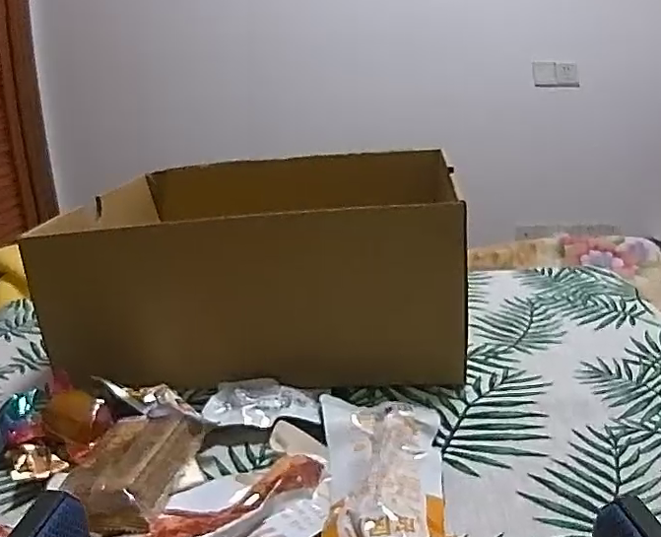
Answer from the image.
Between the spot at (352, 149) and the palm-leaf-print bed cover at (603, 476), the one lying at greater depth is the spot at (352, 149).
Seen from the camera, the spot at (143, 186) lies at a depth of two feet.
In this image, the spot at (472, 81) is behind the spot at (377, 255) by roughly six feet.
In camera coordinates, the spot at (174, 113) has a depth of seven feet.
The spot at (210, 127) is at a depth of seven feet.
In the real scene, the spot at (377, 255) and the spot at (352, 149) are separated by six feet, point to point.
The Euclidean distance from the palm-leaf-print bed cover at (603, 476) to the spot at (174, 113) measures seven feet.
